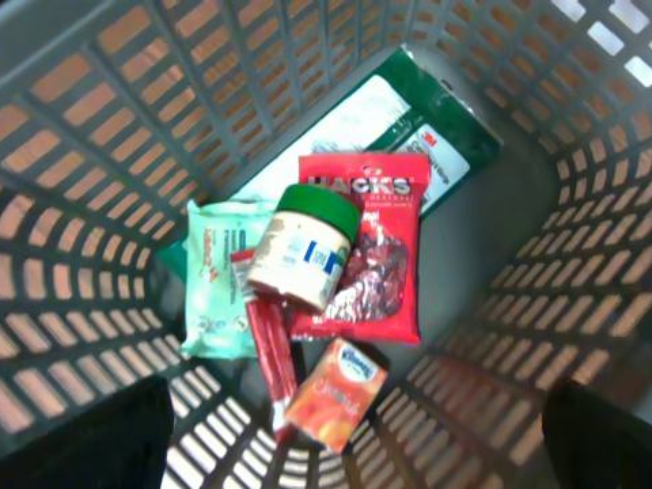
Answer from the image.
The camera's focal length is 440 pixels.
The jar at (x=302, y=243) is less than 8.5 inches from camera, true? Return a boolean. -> False
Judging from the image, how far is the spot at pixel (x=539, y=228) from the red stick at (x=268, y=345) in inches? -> 10.4
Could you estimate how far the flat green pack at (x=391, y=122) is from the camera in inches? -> 16.4
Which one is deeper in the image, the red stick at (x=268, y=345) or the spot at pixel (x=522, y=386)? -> red stick at (x=268, y=345)
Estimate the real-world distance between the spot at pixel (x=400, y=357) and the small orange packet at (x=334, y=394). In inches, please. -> 2.8
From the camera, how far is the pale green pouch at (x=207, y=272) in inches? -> 14.4
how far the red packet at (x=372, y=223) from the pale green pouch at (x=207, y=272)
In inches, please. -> 5.6
